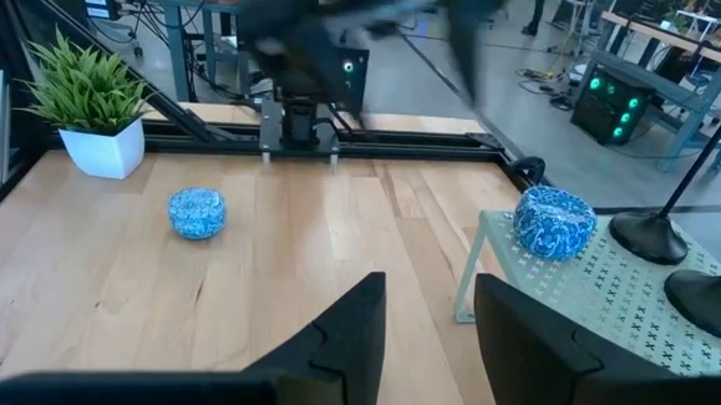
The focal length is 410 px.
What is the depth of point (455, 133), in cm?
78.9
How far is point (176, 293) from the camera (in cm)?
40.9
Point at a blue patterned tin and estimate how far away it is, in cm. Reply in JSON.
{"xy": [557, 222], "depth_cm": 30.7}
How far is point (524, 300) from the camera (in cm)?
8.7
